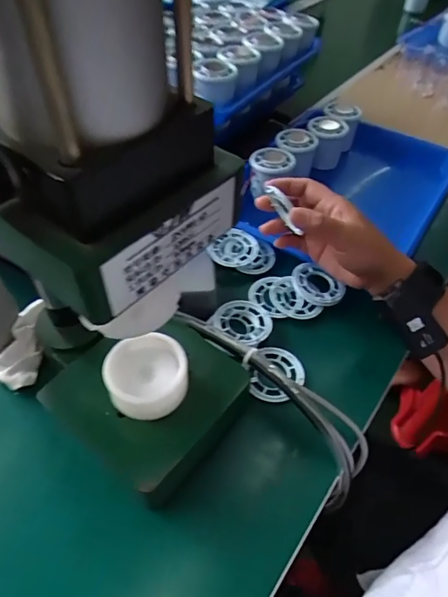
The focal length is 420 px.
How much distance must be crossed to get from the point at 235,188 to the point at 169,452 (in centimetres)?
20.4

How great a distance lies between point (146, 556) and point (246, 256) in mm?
308

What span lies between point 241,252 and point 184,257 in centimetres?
30.7

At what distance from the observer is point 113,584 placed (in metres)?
0.33

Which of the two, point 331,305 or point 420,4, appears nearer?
point 331,305

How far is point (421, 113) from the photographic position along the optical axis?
94.0 centimetres

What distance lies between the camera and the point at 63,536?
335 mm

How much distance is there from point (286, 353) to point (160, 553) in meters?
0.20

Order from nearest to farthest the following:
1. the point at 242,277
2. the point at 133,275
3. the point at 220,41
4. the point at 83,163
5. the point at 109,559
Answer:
the point at 83,163 → the point at 133,275 → the point at 109,559 → the point at 242,277 → the point at 220,41

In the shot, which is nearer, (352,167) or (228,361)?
(228,361)

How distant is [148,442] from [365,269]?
245 mm

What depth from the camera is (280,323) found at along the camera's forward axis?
1.439 ft

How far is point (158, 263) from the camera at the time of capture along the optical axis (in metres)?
0.18

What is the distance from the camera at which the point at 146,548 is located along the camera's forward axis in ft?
1.13

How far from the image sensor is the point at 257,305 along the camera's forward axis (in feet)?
1.46

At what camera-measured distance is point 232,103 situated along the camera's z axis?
55.2cm

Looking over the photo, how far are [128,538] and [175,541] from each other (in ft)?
0.13

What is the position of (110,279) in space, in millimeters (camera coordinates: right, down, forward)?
(-42, -7, 156)

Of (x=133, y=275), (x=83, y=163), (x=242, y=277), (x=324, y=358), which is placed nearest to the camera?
(x=83, y=163)

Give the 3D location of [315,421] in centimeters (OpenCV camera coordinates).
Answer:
(7.7, 10.3, 35.3)

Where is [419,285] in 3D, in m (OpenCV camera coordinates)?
(0.179, -0.012, 0.383)

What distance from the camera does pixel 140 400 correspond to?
302 millimetres

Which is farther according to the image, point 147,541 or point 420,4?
point 420,4
